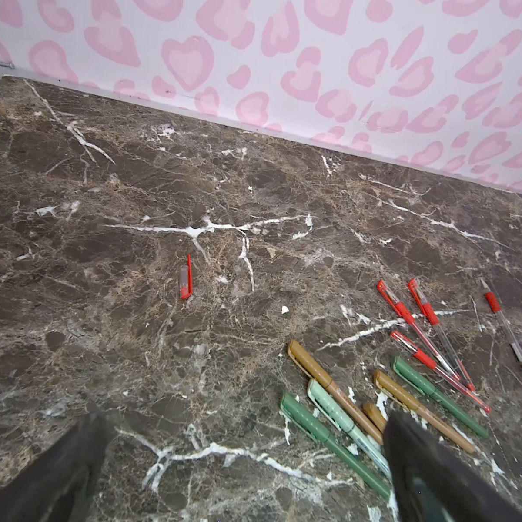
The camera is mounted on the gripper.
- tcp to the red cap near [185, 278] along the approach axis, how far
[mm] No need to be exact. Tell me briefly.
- Roughly 223 mm ahead of the tips.
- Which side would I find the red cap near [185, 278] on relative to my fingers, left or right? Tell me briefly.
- Left, that's it.
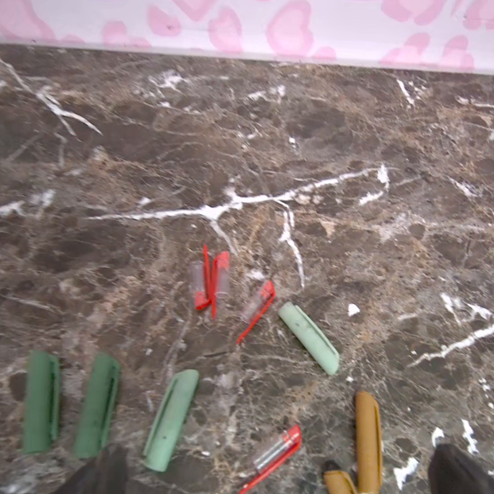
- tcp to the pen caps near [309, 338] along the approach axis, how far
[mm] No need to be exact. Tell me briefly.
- Roughly 129 mm ahead of the tips.
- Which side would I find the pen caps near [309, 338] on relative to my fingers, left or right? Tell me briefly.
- Right, that's it.
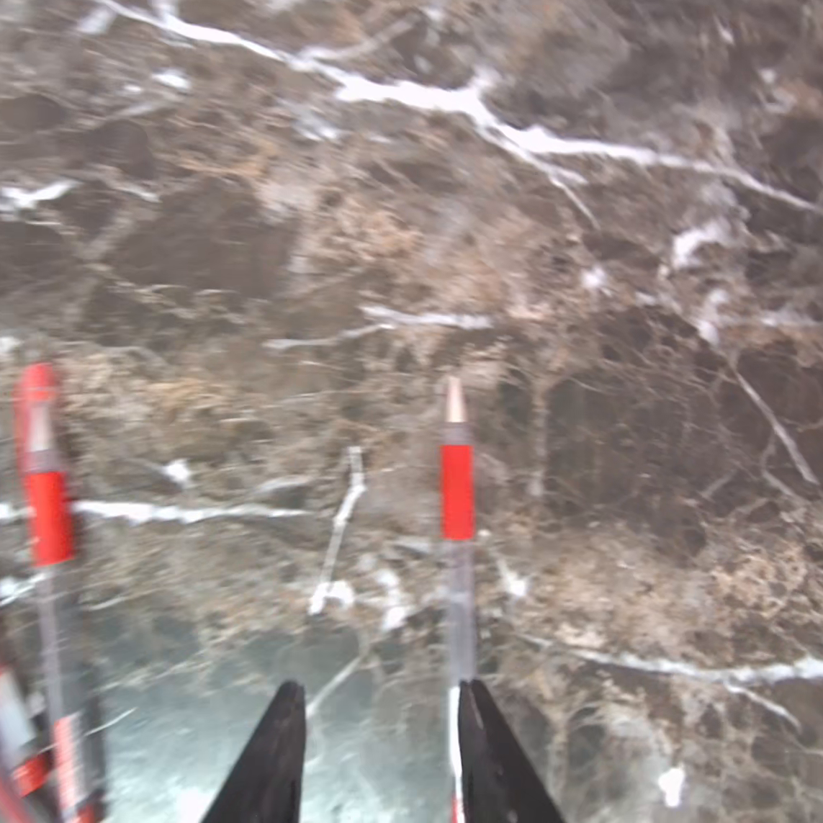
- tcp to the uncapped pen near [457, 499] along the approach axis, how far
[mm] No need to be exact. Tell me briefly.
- Roughly 74 mm ahead of the tips.
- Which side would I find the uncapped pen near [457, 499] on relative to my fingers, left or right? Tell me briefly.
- Right, that's it.
